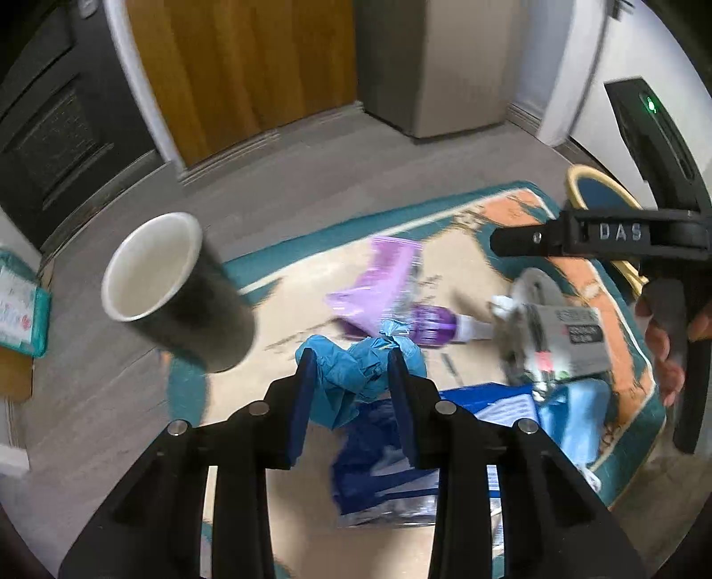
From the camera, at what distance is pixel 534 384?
0.163m

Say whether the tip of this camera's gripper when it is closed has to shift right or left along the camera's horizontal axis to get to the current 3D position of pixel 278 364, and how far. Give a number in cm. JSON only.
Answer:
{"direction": "left", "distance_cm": 6.1}

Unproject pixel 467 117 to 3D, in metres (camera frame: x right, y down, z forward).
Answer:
(0.387, -0.585, 0.727)

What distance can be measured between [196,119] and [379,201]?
0.533 m

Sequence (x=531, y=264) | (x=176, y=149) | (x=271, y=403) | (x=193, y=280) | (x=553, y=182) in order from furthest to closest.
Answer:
(x=553, y=182)
(x=176, y=149)
(x=531, y=264)
(x=193, y=280)
(x=271, y=403)

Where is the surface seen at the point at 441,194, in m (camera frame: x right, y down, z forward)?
(0.225, -0.245, 0.636)

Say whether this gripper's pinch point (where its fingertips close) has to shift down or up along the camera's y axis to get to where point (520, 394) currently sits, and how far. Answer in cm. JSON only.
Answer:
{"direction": "down", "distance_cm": 3.6}

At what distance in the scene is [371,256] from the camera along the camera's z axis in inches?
10.28

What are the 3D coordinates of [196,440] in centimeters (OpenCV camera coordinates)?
(-4.7, 4.4, 6.3)

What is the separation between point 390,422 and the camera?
173 mm

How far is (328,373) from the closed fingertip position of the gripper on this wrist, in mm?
14

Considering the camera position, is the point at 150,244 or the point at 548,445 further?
the point at 150,244

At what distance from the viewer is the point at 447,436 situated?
6.6cm

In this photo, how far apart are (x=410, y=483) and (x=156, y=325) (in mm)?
188

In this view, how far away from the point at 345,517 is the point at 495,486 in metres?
0.100

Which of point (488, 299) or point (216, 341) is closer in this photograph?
point (216, 341)

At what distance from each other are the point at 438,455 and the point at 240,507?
0.050 m

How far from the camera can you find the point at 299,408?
81 millimetres

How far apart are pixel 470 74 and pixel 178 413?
99.8 cm

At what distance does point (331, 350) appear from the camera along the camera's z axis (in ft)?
0.468

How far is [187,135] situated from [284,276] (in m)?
0.619

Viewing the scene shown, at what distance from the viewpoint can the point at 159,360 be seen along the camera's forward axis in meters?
0.445

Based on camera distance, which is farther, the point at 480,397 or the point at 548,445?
the point at 480,397

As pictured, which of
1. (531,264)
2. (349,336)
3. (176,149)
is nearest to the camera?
(349,336)

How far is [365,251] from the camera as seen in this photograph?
0.863 feet

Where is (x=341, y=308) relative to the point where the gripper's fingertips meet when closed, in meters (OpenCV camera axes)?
(-0.007, -0.024, 0.054)

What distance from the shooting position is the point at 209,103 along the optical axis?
51.1 cm
